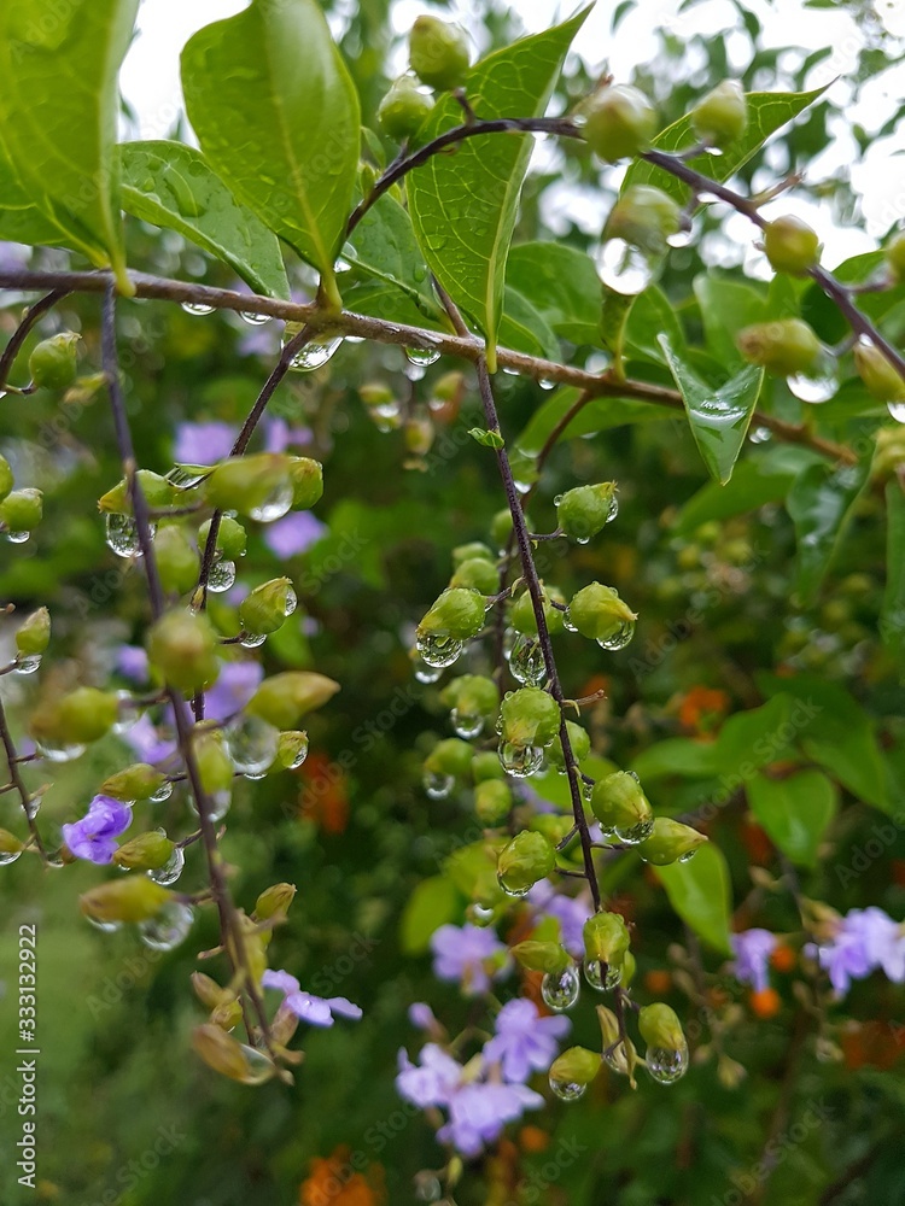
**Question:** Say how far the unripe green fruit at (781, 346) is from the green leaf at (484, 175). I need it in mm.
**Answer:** 43

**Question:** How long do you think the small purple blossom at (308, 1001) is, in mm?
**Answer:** 13

